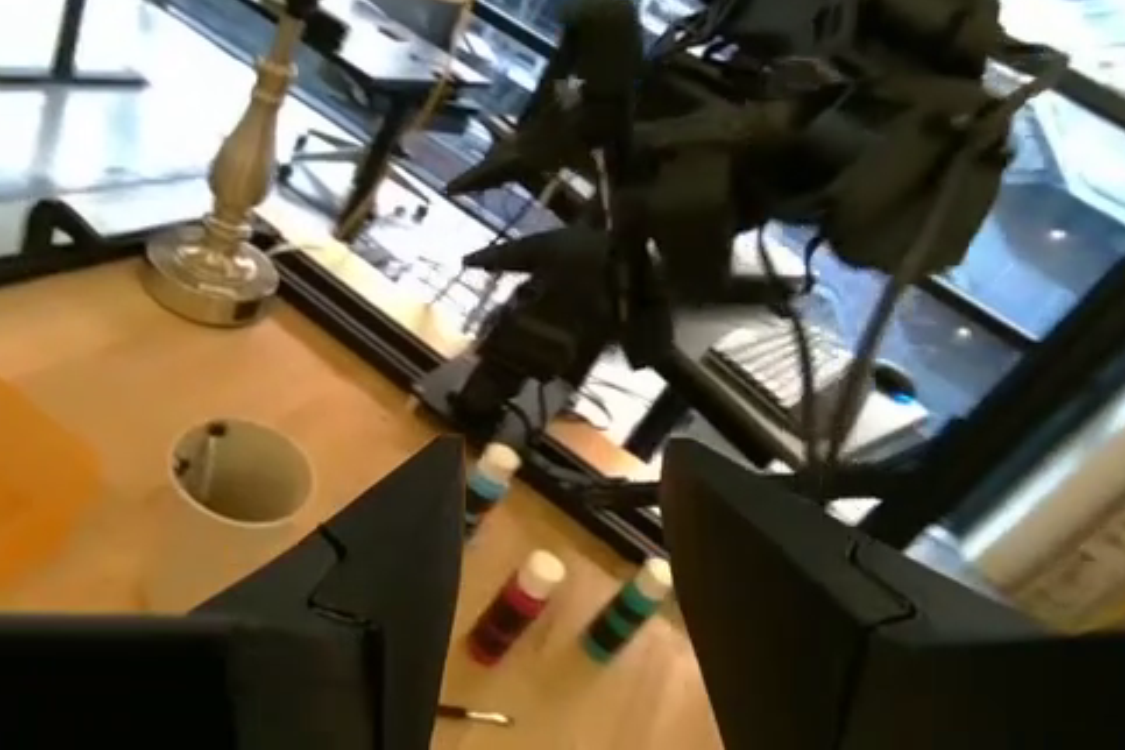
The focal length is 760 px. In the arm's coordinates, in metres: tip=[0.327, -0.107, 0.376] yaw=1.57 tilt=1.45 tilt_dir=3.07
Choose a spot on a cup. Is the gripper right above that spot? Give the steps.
Cup: at (238, 492)
Going straight down, the gripper lands: below the image
Offset right in the image: about -0.028 m
Offset up in the image: about 0.289 m
Image right, in the arm's axes = (cos(yaw), sin(yaw)) = (cos(1.57), sin(1.57)) = (0.001, 1.000)
Image up, in the arm's axes = (-sin(yaw), cos(yaw)) = (-1.000, 0.001)
Move = offset right * image right + offset up * image up = -0.028 * (0.001, 1.000) + 0.289 * (-1.000, 0.001) = (-0.289, -0.028) m
Target = tip + move = (0.327, -0.107) + (-0.289, -0.028) = (0.038, -0.135) m
Length of the move = sqrt((-0.289)^2 + (-0.028)^2) = 0.290 m
Lined up (within 0.02 m)? 0.290 >= 0.02, so no
